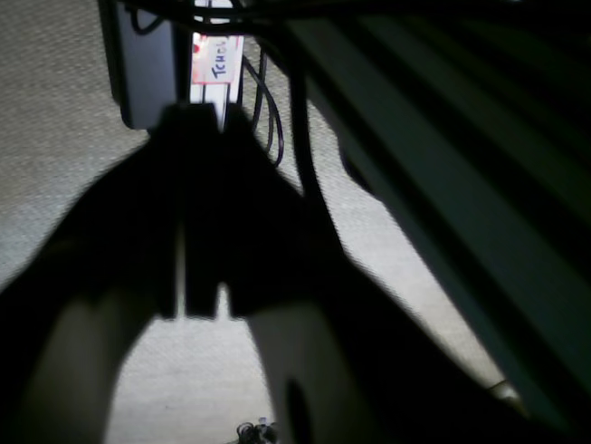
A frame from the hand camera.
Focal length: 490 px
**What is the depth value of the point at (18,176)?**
Roughly 25.3 inches

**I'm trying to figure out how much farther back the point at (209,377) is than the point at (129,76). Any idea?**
Roughly 23.4 inches

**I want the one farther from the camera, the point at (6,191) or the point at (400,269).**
The point at (400,269)

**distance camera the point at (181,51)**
Roughly 21.4 inches

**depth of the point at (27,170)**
Roughly 25.2 inches

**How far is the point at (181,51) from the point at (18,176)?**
Roughly 12.2 inches

